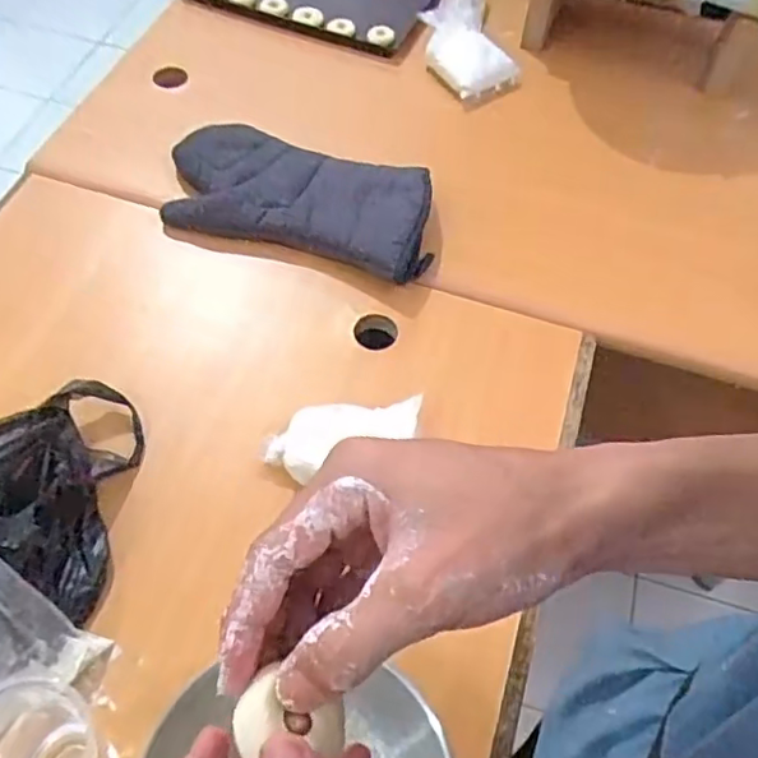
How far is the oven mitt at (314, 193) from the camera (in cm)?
89.2
